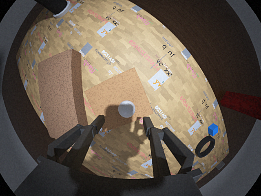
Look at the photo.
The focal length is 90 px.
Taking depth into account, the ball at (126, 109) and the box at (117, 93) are 52 millimeters apart.
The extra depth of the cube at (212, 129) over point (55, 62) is 45 millimeters.
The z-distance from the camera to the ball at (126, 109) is 184 millimeters.
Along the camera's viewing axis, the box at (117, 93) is 217 millimeters out.
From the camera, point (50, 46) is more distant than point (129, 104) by 31 millimeters.
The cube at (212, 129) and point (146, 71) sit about 309 millimeters from each other.
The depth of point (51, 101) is 200 millimeters.
